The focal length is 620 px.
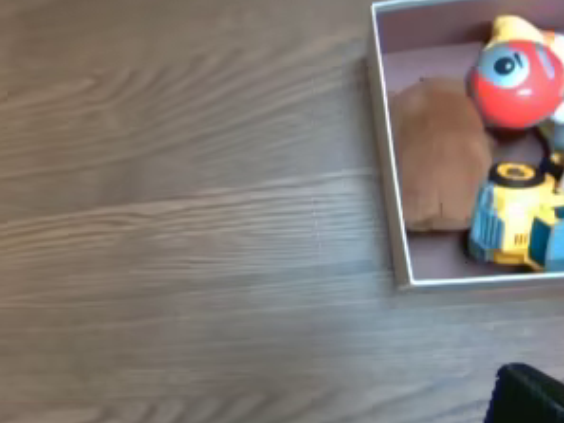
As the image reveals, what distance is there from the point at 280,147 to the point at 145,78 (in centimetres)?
13.6

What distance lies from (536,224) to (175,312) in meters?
0.267

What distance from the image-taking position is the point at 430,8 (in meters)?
0.439

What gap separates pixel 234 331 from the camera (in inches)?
19.30

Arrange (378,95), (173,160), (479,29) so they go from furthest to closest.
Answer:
(173,160) > (479,29) > (378,95)

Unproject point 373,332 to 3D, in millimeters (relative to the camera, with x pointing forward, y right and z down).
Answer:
(483, 66, 90)

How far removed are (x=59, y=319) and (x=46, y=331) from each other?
1.5 cm

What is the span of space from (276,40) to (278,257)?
184 mm

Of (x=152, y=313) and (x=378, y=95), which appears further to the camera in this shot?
(x=152, y=313)

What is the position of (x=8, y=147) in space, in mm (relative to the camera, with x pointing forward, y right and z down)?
(530, -248, -58)

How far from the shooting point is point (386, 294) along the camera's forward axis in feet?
1.597

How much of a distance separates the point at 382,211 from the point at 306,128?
3.55 inches

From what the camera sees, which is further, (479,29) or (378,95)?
(479,29)

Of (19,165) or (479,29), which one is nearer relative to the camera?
(479,29)

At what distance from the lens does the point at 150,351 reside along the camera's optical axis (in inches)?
19.39

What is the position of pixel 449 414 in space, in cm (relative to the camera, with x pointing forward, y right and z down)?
(47.1, 11.6, 14.4)

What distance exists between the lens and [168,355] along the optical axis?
1.611ft

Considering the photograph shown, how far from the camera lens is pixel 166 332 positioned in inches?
19.43

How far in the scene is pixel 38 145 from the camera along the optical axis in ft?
1.732

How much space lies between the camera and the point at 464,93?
0.426 metres

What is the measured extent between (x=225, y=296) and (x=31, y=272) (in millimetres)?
170

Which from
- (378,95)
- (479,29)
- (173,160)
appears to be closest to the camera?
(378,95)

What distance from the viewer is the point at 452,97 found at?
0.423m
